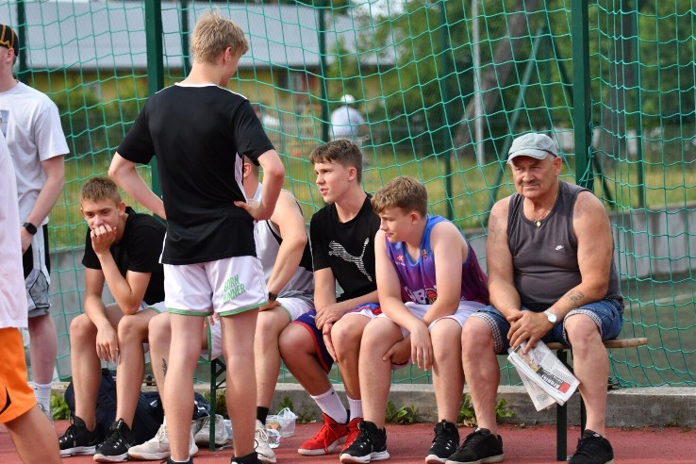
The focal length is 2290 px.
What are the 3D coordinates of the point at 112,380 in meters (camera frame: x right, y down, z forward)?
(-1.17, 0.74, 11.38)

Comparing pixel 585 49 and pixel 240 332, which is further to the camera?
pixel 585 49

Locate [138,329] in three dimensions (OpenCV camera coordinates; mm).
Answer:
(-978, 455, 10693)

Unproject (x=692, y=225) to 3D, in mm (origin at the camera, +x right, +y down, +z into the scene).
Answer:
(3341, -59, 22221)

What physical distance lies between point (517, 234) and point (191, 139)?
6.59 feet

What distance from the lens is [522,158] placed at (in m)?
10.0

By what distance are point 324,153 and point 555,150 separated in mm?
1167

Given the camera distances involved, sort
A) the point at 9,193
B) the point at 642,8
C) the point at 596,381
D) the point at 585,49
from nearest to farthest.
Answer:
the point at 9,193
the point at 596,381
the point at 585,49
the point at 642,8

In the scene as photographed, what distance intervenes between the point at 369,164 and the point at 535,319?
38.5ft

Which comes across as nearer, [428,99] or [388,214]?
[388,214]

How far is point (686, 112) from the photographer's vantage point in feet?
72.5

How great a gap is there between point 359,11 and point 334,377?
389 centimetres

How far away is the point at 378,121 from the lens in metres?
21.0

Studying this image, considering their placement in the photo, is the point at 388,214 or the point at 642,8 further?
the point at 642,8

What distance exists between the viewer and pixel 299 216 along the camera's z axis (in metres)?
11.1

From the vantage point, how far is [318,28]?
17.4 meters

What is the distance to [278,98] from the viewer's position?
59.1ft

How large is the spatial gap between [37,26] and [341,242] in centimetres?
728

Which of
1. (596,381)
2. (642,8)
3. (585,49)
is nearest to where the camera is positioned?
(596,381)

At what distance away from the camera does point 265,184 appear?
344 inches

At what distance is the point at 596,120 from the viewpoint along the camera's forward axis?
57.6ft

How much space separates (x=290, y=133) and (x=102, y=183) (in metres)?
8.82

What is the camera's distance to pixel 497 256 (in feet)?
33.7
